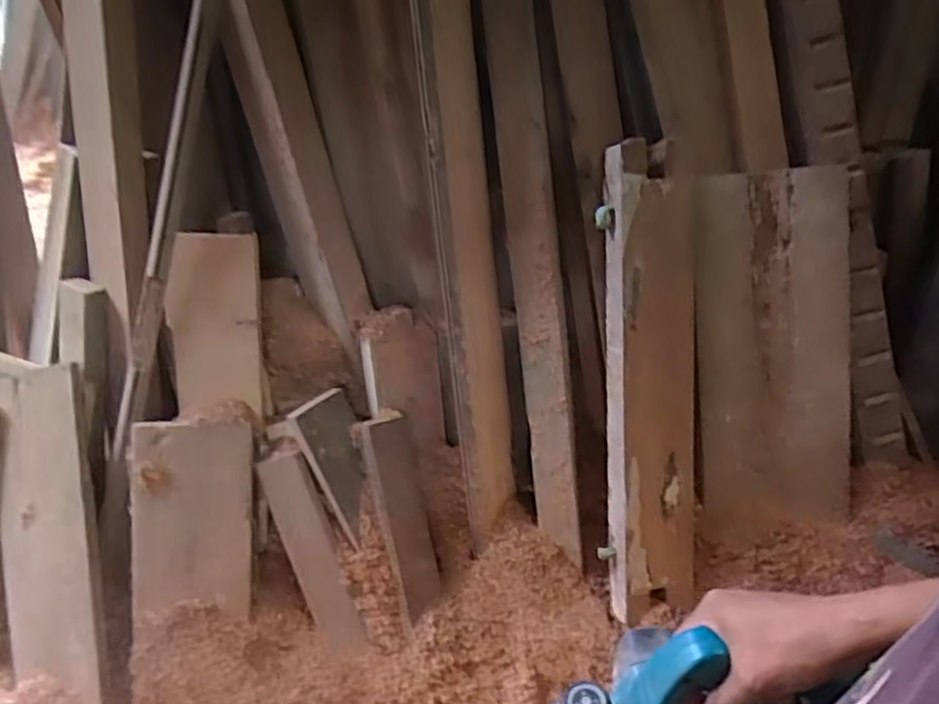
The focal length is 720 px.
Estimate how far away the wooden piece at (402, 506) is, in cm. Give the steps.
Endpoints: (378, 414), (428, 609)
True size ≈ 35.6 cm
Size in pixels = √((428 − 378)² + (609 − 414)²) = 201 px
Distance from the camera = focal length × true size / size in pixels = 720 × 35.6 / 201 = 127.5 cm
